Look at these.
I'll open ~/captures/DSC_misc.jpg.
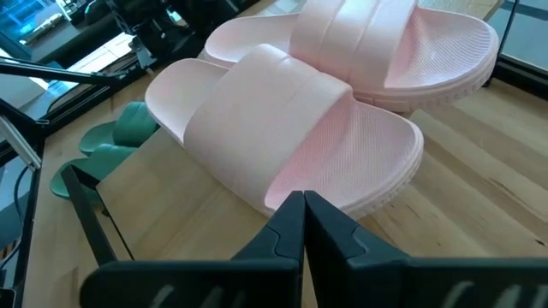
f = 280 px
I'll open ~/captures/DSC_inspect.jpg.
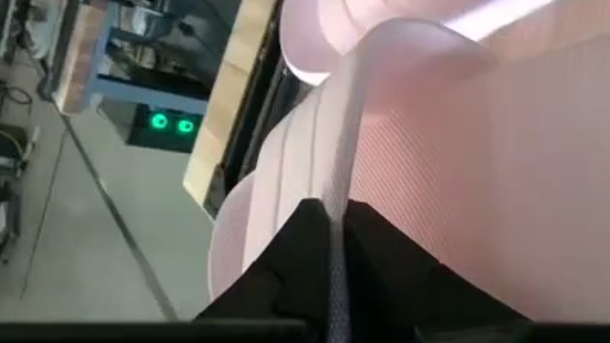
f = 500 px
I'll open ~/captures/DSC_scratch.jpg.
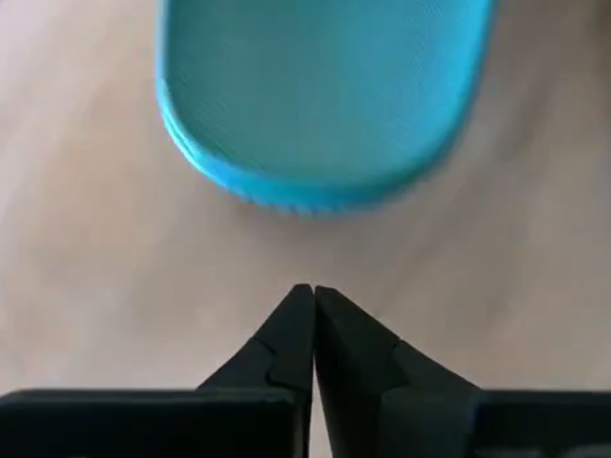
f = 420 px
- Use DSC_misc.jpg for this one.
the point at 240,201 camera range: 20.5cm
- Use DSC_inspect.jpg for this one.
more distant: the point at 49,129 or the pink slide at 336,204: the point at 49,129
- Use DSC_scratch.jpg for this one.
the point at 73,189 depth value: 13.1cm
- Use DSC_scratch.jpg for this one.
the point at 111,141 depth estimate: 13.1cm
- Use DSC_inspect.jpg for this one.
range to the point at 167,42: 250.7cm
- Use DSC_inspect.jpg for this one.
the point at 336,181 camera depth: 10.4cm
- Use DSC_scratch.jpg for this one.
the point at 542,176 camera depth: 13.2cm
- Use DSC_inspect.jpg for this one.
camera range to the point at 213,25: 221.6cm
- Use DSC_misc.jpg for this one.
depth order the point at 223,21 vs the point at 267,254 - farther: the point at 223,21
